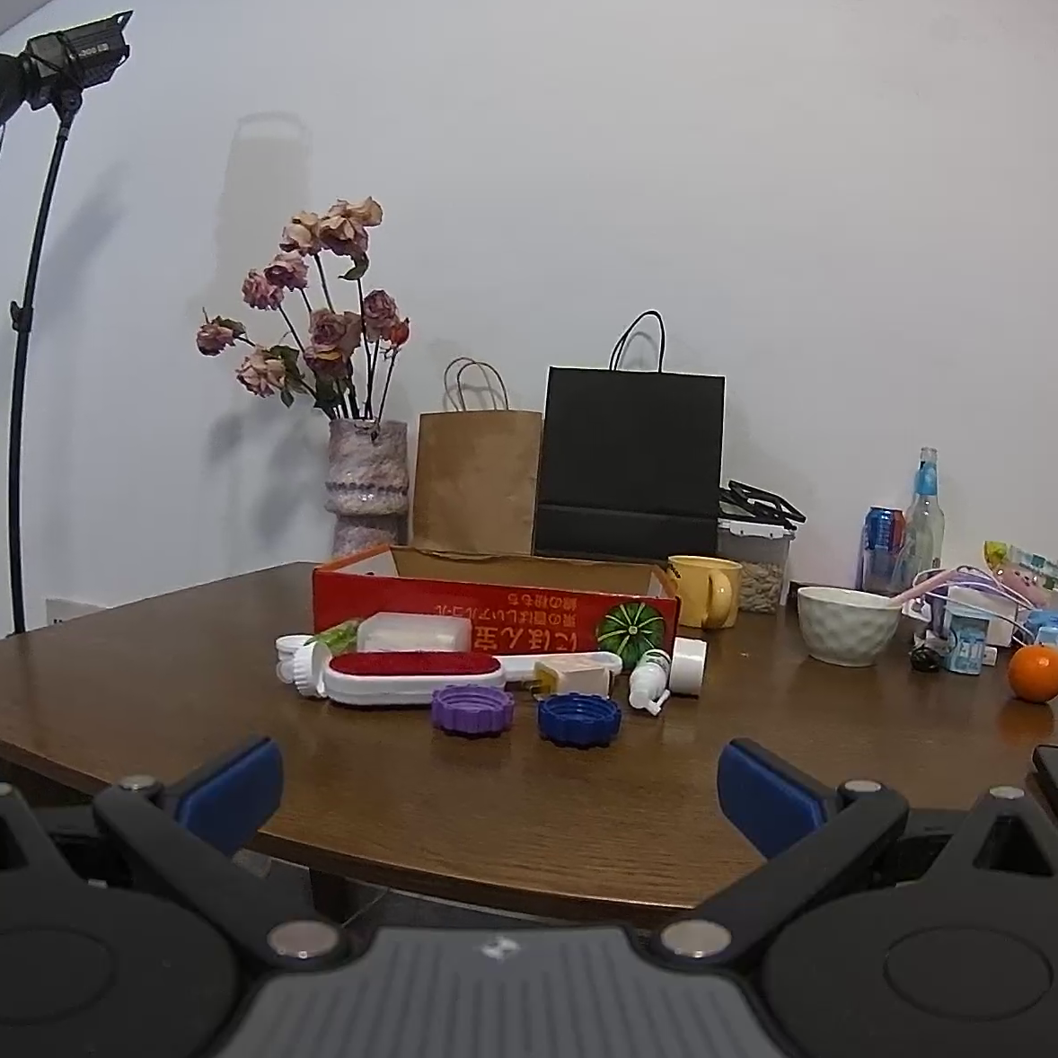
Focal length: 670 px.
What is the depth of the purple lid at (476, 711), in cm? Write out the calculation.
Real size ≈ 5.4 cm
Edge pixels: (430, 711), (514, 711)
Apparent size = 514 − 430 = 84 px
Distance from the camera = focal length × real size ÷ apparent size = 670 × 5.4 ÷ 84 = 43.1 cm
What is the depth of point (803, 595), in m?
0.655
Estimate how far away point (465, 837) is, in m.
0.304
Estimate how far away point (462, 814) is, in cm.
32.5
